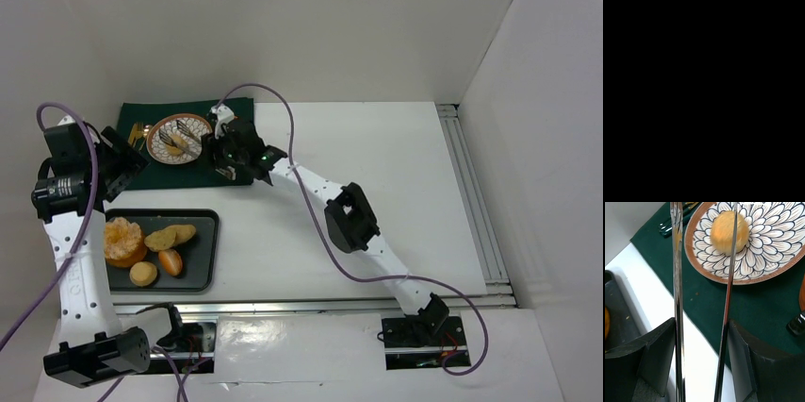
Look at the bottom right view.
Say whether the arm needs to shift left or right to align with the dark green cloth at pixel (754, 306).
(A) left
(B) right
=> B
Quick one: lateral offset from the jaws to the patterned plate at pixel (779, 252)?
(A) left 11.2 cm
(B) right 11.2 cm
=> B
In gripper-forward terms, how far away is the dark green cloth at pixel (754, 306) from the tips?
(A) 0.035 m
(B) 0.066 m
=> B
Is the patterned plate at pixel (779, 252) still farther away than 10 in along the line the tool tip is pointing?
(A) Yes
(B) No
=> B
